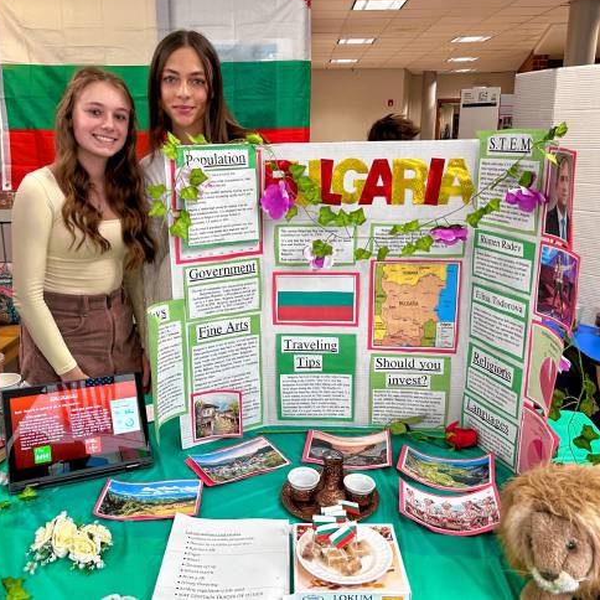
- The tri-fold poster board at (375, 301): more than 3 metres from the lens or not? Answer yes or no.
- no
- Who's farther from the camera here, the small photo on poster at (559, 195) or pixel (464, 242)?
- pixel (464, 242)
- distance from camera to the laptop at (75, 430), in metres?
- ~1.65 metres
- Which of the young woman with wavy hair at (84, 241) and the bulgarian flag at (128, 50) is at the greater distance from the camera?
- the bulgarian flag
- Depth of the plate of dessert at (346, 558) from the viewer, in metres?
- ~1.34 metres
